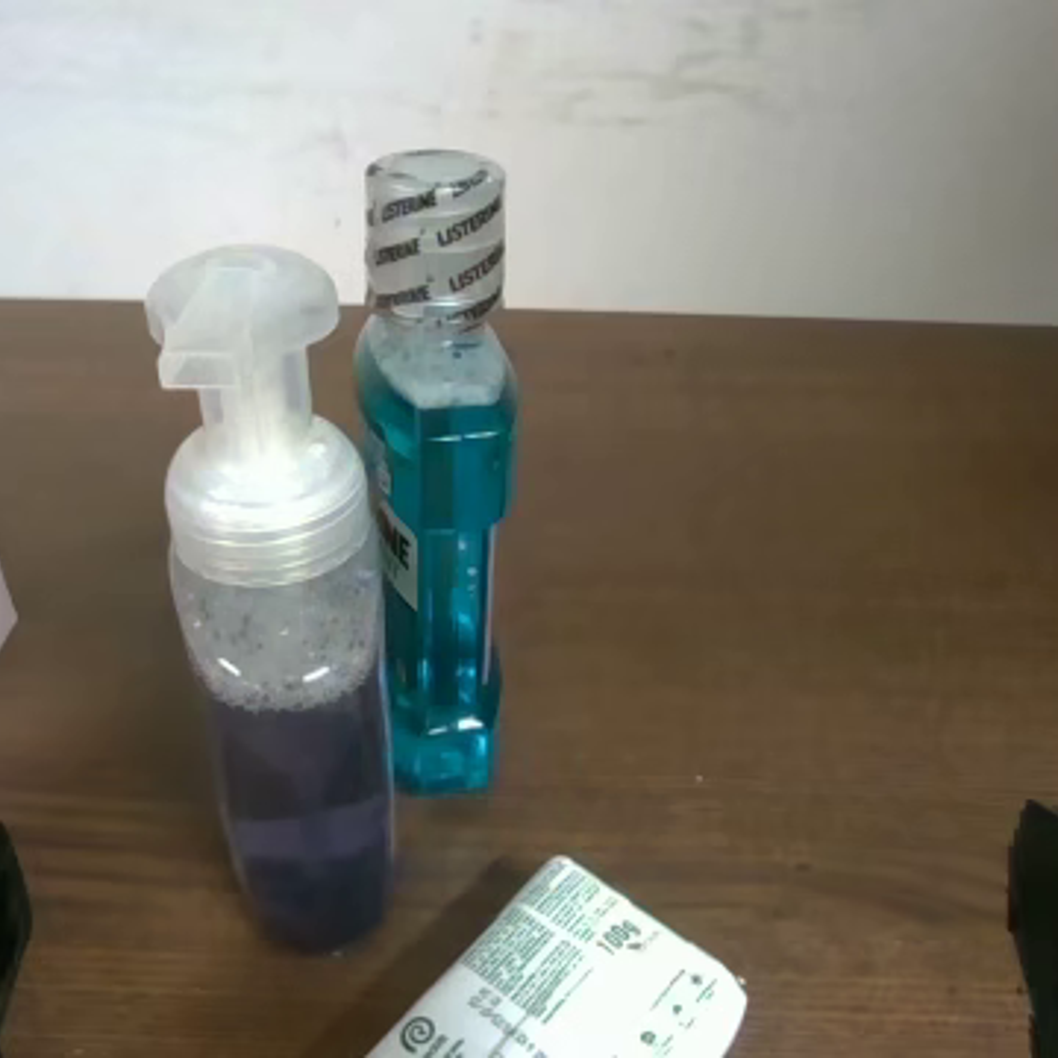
Prompt: A person faces the camera. To push the foam pump bottle @ (268, 512) toward the teal mouthwash bottle @ (433, 357), which way should they slide it, their right or left?
Response: left

Prompt: The foam pump bottle @ (268, 512) is not as close as the teal mouthwash bottle @ (433, 357) to which side edge of the photo, left or right?
Response: right

Prompt: If you spun the picture half a turn, which of the white packet @ (577, 983) or the teal mouthwash bottle @ (433, 357) would sit higher in the frame?
Response: the white packet

